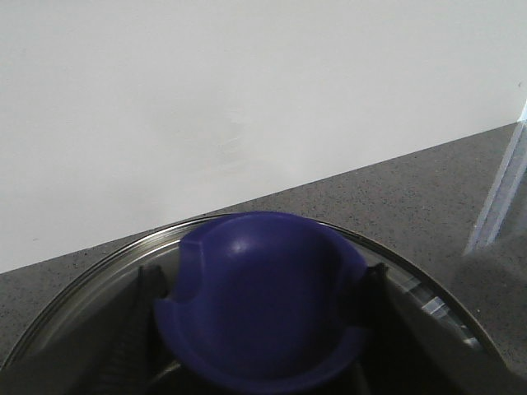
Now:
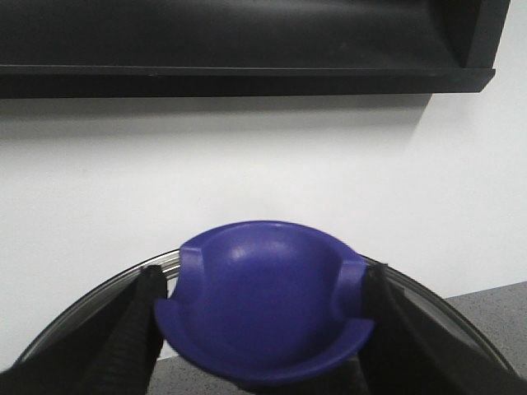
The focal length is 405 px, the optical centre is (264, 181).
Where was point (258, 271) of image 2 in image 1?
moved
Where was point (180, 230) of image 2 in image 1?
[9, 93]
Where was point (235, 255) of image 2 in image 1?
moved
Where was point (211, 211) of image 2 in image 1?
[51, 64]
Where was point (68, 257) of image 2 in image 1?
out of view
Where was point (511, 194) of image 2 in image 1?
[441, 38]
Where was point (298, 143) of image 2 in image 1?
out of view
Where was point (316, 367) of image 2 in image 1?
on the gripper
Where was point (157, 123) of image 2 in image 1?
out of view
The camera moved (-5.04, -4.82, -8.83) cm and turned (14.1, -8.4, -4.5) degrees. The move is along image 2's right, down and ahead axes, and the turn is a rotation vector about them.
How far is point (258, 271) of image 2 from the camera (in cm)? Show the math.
Match in image 1: it moved, so can't triangulate
Depth by eye ≈ 12.9 cm
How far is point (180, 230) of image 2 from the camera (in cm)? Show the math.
Match in image 1: (9, 93)
Lens distortion: small
Without the rotation = (9, 93) rotated by (-14.1, 8.4, 4.5) degrees = (94, 181)
Shift in x = 94 - 180 = -86 px
Pixels from centre = 94 - 264 = -170 px
Depth = (focal length × move right - pixels from centre × move ahead) / shift = (405 × (-5.04) - (-170) × (-8.83)) / (-86) = (-2041.2 - 1501.1) / (-86) = -3542.3 / (-86) = 41.2 cm
